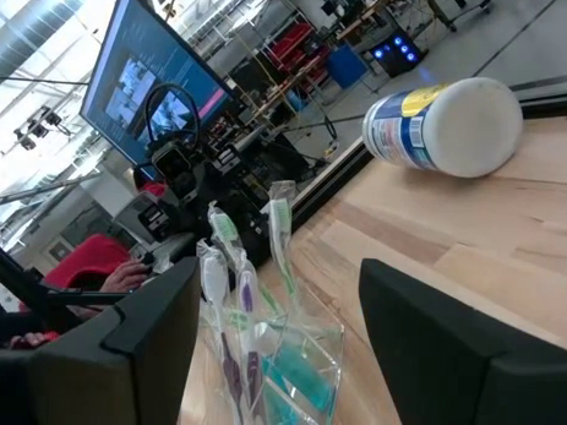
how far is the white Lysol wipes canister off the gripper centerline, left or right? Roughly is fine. right by 8 in
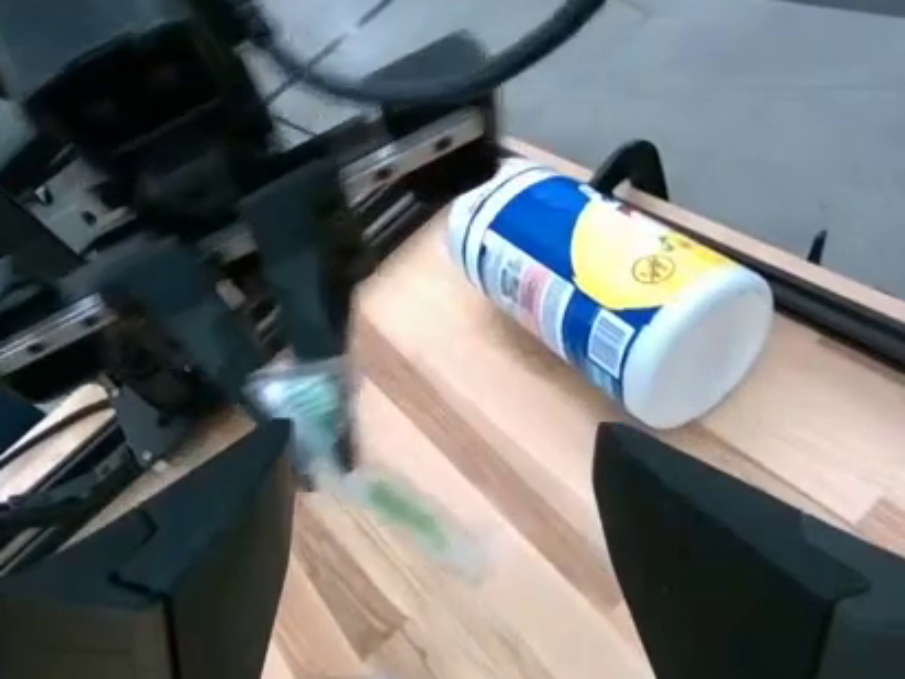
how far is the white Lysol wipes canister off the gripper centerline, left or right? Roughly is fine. right by 5 in
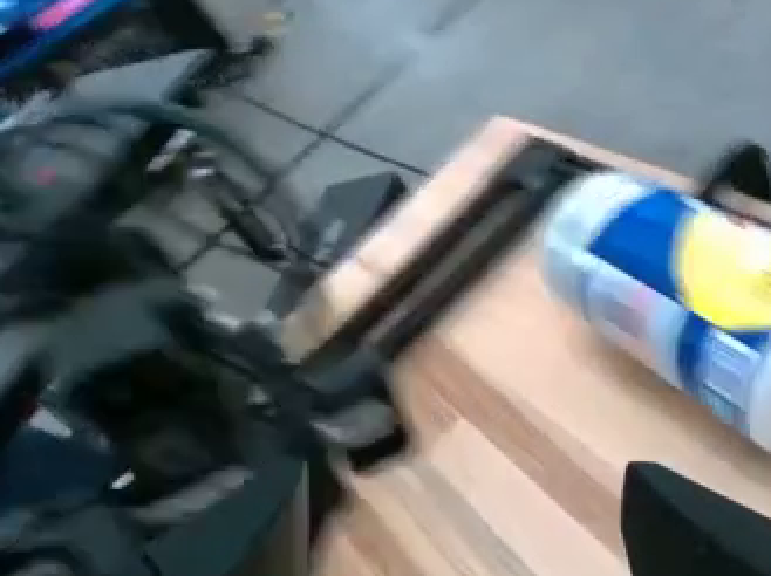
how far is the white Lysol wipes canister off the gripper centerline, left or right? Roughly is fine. right by 7 in
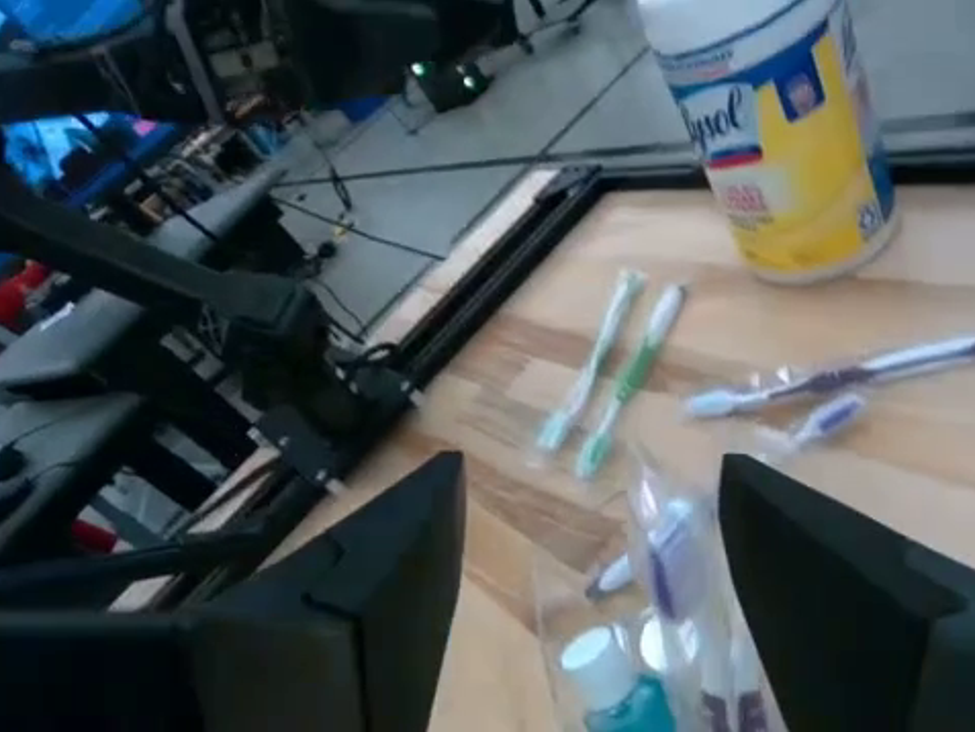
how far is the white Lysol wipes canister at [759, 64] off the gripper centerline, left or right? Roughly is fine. right by 4 in
